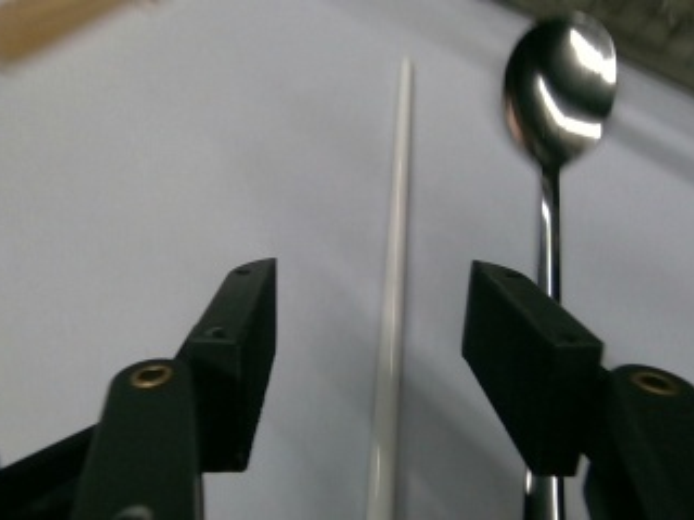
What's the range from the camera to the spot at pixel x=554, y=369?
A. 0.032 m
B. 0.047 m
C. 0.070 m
C.
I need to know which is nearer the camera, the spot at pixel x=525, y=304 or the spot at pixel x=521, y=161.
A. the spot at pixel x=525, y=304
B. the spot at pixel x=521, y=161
A.
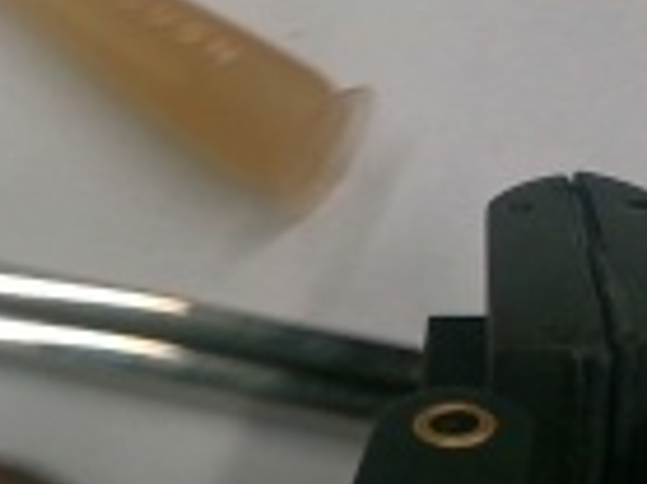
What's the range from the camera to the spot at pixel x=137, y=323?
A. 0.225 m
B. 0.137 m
B.
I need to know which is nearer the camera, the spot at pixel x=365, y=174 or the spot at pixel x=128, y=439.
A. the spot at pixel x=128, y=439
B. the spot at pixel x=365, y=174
A.
